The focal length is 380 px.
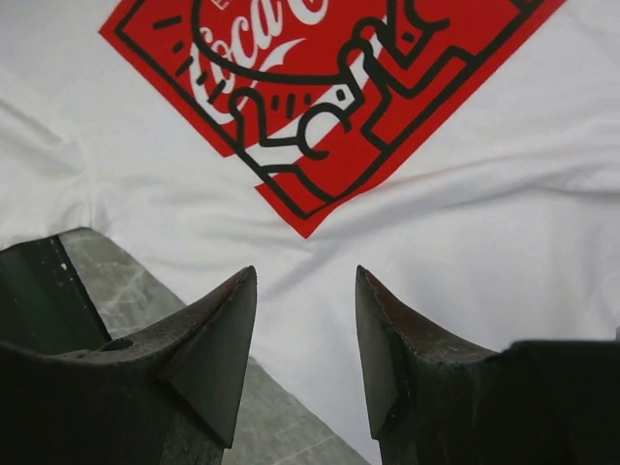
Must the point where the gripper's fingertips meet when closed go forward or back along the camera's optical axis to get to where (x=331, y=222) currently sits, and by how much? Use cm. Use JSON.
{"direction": "forward", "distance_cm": 14.6}

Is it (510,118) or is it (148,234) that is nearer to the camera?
(510,118)

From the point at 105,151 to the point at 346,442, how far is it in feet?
1.04

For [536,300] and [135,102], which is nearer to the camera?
[536,300]

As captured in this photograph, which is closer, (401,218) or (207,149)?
(401,218)

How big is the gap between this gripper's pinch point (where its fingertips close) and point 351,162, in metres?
0.16

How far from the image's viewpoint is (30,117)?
0.33 m

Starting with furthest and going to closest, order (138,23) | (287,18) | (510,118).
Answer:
(138,23), (287,18), (510,118)

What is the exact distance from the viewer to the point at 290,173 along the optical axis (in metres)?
0.30

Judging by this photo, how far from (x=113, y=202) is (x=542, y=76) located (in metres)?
0.35

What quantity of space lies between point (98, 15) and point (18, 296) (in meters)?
0.26

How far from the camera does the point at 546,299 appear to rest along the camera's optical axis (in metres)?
0.27

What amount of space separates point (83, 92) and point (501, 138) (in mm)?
338

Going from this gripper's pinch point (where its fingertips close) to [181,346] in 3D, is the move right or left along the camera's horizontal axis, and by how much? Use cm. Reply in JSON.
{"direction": "left", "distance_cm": 2.2}

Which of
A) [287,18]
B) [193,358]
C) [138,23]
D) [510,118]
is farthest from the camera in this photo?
[138,23]

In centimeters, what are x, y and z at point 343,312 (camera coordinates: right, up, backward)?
(2.0, -6.5, -30.1)

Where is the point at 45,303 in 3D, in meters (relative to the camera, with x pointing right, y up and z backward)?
(-0.253, -0.068, -0.349)

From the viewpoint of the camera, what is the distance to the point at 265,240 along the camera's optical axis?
1.005 ft

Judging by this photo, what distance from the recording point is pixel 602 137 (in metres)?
0.25

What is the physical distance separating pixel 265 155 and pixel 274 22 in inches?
3.93

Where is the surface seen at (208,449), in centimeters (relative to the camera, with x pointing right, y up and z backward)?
(-2.6, -5.1, -8.8)

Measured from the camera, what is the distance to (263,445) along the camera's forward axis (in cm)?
32.5

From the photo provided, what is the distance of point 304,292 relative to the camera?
305 mm

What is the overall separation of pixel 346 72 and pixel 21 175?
303 millimetres

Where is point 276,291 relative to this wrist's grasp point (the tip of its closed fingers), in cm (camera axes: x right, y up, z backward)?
(-2.8, -3.1, -15.9)

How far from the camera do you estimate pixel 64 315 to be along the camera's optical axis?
0.35 m

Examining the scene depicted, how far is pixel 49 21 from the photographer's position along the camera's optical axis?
1.060ft
